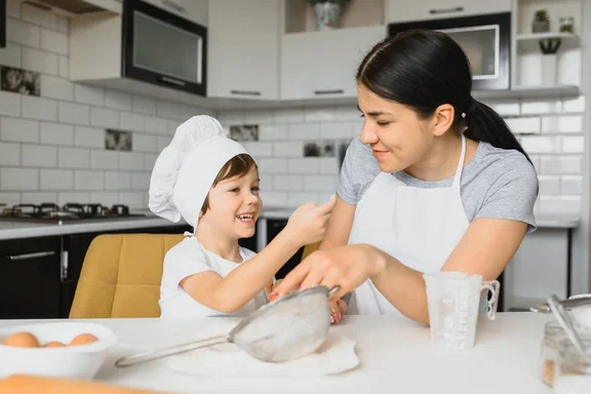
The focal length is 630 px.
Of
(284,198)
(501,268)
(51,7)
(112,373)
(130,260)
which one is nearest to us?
(112,373)

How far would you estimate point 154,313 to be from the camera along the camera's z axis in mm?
1550

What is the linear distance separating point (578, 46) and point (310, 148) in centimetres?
169

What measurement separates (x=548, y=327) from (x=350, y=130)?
10.8 feet

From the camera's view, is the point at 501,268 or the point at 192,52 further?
the point at 192,52

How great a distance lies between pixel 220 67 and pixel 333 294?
296cm

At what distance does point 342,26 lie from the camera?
4.12 meters

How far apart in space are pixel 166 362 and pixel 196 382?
0.09m

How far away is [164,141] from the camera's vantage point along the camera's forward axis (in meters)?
3.87

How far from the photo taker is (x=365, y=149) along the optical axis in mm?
1632

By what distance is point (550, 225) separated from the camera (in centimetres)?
325

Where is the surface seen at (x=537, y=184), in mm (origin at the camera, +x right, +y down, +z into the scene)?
(526, -28, 1367)

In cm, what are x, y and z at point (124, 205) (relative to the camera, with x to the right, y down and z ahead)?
(-89, 5, 329)

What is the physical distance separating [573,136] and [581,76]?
1.12ft

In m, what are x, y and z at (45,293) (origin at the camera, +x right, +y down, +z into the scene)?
(-0.91, 0.35, 2.30)

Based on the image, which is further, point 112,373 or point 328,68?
point 328,68

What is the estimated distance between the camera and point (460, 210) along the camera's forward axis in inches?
58.0

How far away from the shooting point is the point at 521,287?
3.61m

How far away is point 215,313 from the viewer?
1.29 m

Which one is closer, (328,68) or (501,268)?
(501,268)

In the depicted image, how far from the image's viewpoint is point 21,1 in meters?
2.81

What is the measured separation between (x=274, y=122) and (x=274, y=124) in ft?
0.05

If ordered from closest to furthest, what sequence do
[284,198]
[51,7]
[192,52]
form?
[51,7] → [192,52] → [284,198]
